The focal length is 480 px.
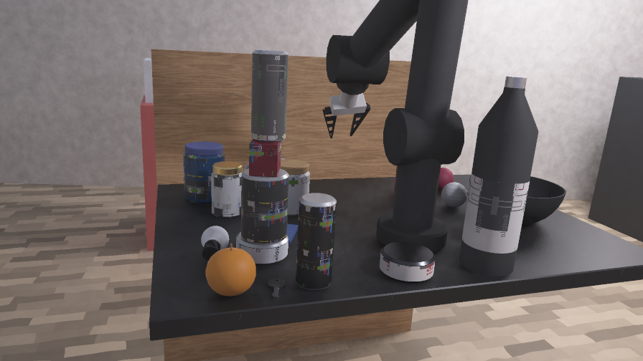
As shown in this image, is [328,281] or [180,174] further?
[180,174]

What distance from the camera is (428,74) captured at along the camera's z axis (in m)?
0.765

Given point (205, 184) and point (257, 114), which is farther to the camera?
point (205, 184)

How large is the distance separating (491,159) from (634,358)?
1.545 meters

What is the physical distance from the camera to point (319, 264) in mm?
674

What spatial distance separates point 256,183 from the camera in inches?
28.21

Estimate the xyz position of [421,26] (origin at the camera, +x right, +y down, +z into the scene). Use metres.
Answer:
(0.158, -0.243, 0.754)

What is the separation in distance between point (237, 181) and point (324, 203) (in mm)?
324

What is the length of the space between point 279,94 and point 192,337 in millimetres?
1163

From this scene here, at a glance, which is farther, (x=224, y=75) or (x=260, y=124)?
(x=224, y=75)

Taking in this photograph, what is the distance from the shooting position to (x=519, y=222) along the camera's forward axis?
2.465 ft

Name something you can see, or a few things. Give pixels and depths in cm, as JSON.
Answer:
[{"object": "ball", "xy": [454, 194], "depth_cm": 106.1}, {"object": "can", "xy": [407, 262], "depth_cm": 71.8}, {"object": "jar", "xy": [200, 170], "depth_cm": 99.5}, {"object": "bulb", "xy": [214, 241], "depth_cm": 75.5}]

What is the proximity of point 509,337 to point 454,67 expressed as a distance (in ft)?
4.739

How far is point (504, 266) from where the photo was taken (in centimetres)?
76.4

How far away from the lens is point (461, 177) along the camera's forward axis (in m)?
1.354

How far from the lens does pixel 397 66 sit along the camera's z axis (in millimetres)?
1539

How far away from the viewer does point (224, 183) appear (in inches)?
36.20

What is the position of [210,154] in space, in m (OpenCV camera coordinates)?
(-0.231, -0.054, 0.995)
